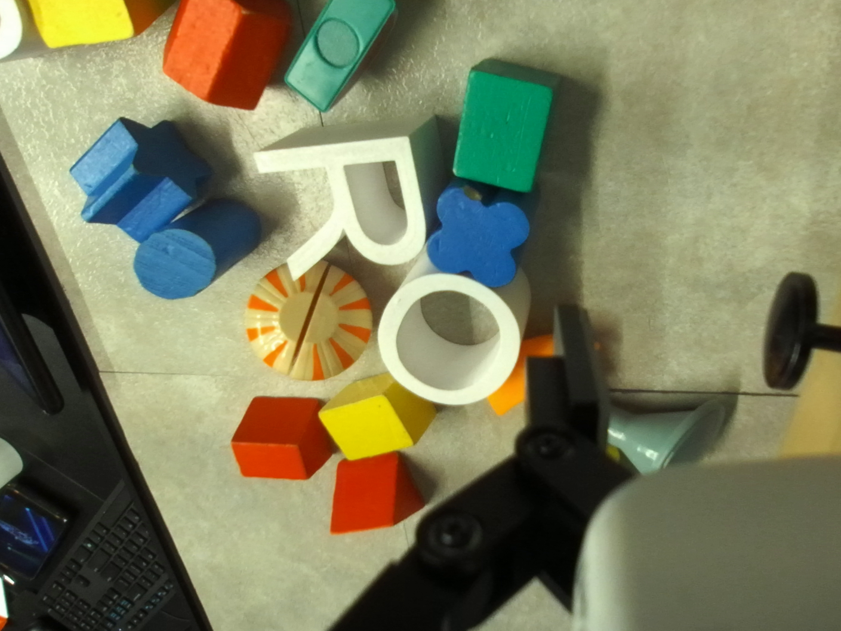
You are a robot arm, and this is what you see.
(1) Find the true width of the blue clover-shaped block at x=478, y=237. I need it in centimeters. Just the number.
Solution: 3.4
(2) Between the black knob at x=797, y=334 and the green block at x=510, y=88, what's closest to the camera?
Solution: black knob
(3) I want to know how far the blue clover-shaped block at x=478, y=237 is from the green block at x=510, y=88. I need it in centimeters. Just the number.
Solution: 5.7
